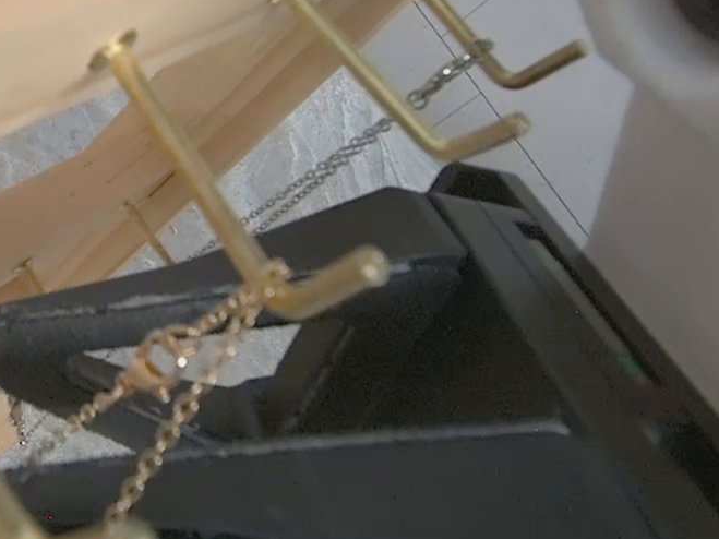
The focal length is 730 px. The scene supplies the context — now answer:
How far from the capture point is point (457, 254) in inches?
5.37

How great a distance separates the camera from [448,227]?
0.143m

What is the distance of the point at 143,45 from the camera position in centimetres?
7.8

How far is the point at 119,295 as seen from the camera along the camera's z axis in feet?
0.393

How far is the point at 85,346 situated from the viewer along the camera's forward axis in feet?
0.395

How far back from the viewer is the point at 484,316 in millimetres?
132
